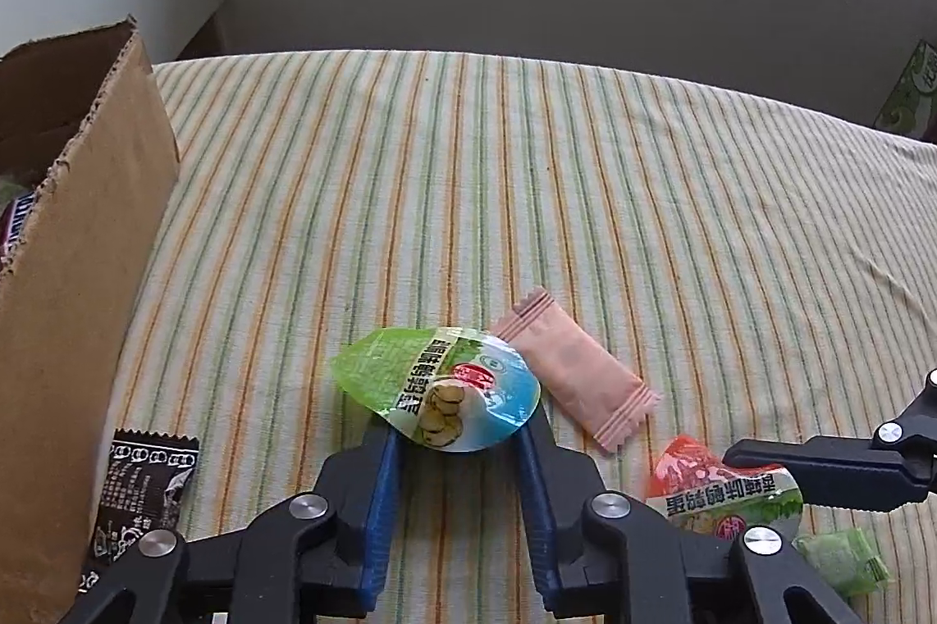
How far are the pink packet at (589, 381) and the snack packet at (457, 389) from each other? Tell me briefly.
About 4 centimeters apart.

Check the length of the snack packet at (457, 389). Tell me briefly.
Probably 4 centimeters.

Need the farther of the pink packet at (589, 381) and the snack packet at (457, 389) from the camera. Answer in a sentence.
The pink packet is further away.

